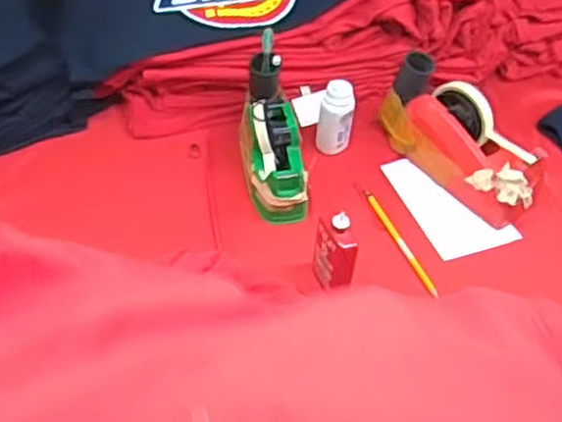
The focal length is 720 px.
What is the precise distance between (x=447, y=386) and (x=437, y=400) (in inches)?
0.87

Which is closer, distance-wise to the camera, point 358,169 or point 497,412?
point 497,412

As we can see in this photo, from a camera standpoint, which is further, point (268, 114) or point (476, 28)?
point (476, 28)

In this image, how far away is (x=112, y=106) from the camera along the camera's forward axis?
97.3 centimetres

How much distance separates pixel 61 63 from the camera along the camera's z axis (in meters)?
0.892

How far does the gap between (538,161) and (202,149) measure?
1.382 feet

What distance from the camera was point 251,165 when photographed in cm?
88.4

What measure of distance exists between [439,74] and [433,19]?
95 millimetres

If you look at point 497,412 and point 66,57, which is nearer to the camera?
point 497,412

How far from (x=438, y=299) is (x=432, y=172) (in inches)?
7.64

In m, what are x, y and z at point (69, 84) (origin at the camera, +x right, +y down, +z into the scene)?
(-0.274, -0.163, 0.914)

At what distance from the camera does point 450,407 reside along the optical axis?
771 millimetres

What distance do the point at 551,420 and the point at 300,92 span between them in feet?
1.710

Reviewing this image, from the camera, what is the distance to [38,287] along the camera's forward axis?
36.4cm

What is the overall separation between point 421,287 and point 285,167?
0.218 metres

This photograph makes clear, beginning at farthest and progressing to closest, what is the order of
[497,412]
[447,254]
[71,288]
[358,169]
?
[358,169] > [447,254] > [497,412] > [71,288]

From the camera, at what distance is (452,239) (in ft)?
2.868

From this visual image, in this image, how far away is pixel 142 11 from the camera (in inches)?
36.44

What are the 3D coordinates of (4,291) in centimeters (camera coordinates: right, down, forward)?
(-13.1, 3.8, 33.4)

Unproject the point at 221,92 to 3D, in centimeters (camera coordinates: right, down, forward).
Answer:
(-8.1, -15.9, 96.1)

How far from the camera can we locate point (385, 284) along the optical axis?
84.4 cm

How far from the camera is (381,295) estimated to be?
839 mm

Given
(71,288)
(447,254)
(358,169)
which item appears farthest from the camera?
(358,169)
